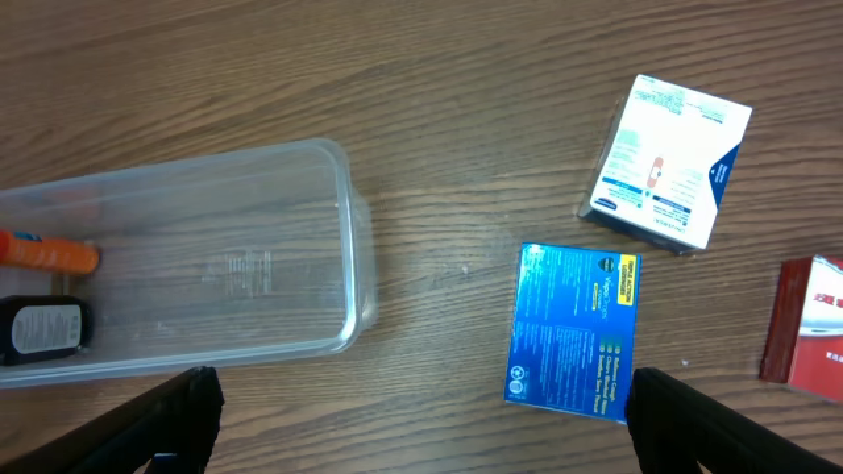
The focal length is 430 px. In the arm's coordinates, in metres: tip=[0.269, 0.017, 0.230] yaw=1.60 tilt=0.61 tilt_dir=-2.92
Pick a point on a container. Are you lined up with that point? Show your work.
Container: pixel (229, 283)
Going straight down, the gripper lands at: (459, 333)
Offset right in the picture ≈ -0.197 m
Offset up in the picture ≈ 0.038 m
Picture right, in the arm's axes = (cos(yaw), sin(yaw)) = (cos(1.60), sin(1.60)) = (-0.029, 1.000)
Picture up, in the arm's axes = (-sin(yaw), cos(yaw)) = (-1.000, -0.029)
Move = offset right * picture right + offset up * picture up = -0.197 * (-0.029, 1.000) + 0.038 * (-1.000, -0.029) = (-0.032, -0.198) m
New position = tip + move = (0.269, 0.017) + (-0.032, -0.198) = (0.237, -0.181) m
Length of the move = sqrt((-0.032)^2 + (-0.198)^2) = 0.201 m
Lined up (within 0.02 m)? 0.201 >= 0.02, so no
